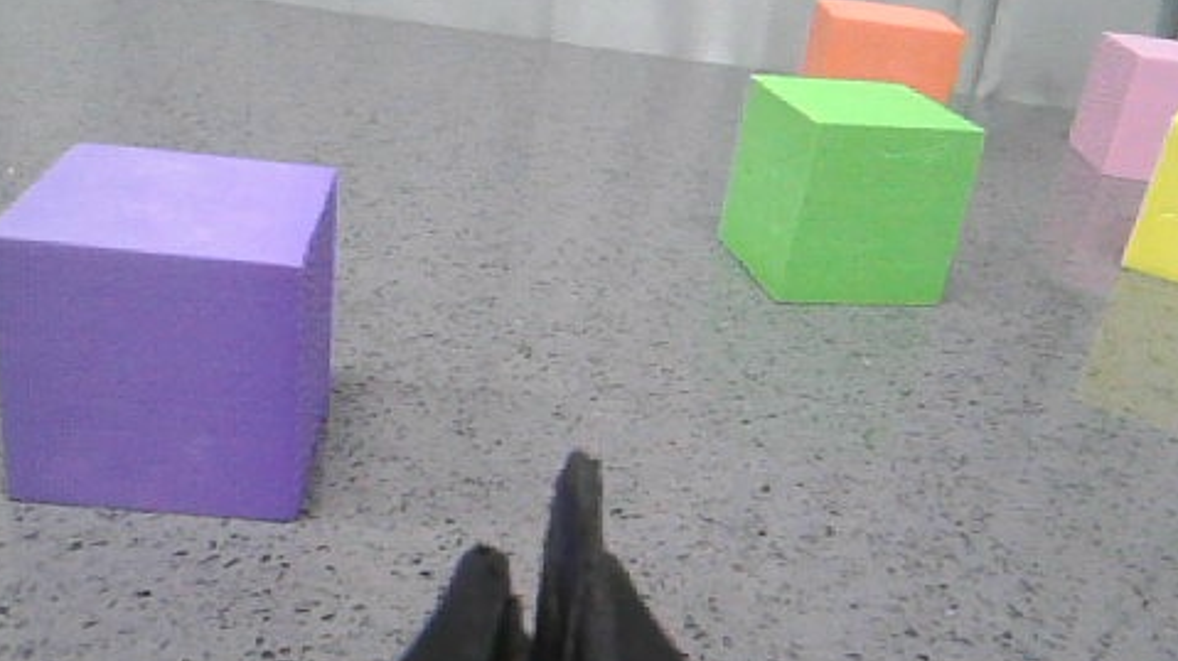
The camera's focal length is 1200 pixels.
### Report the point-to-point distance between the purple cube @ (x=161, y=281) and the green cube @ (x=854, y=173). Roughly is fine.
approximately 233mm

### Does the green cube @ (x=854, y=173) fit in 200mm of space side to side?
yes

